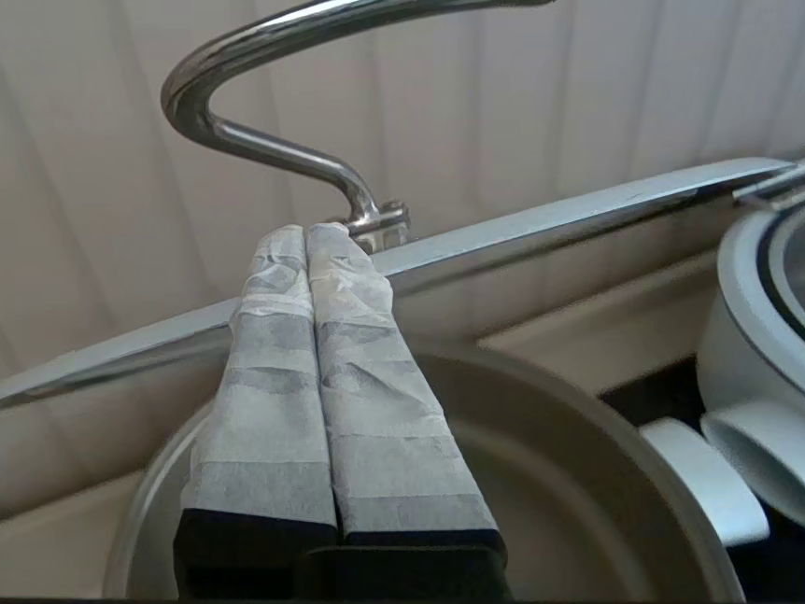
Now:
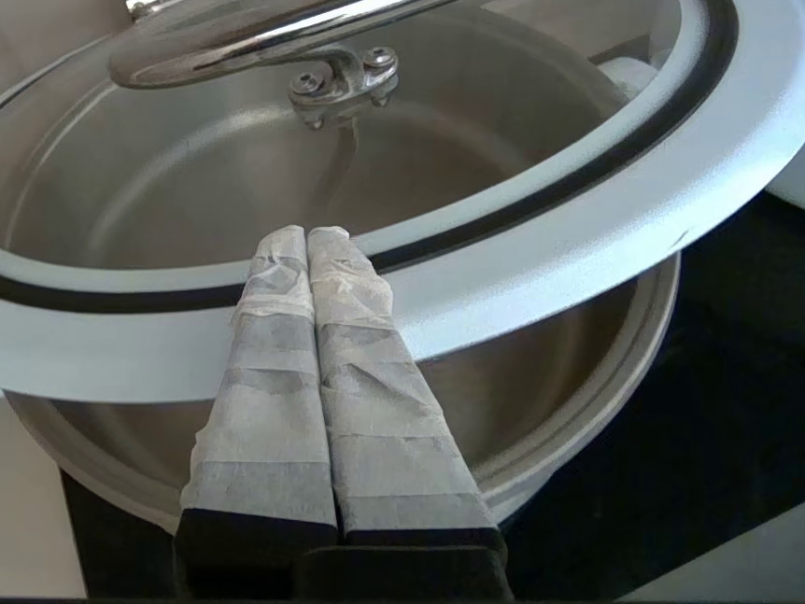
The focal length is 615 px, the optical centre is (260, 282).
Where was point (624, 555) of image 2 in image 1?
out of view
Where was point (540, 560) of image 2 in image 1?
out of view
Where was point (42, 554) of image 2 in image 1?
out of view
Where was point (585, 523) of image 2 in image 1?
out of view
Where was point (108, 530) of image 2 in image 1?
out of view
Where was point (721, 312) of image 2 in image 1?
out of view
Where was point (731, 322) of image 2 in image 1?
out of view
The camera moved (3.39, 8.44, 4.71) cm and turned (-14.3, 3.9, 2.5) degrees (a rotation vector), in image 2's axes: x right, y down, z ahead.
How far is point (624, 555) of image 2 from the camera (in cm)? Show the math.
Same point in image 1: out of view, so can't triangulate
Depth by eye: about 29.2 cm
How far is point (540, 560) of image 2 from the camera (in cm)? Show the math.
Same point in image 1: out of view, so can't triangulate
Depth by eye: about 29.9 cm
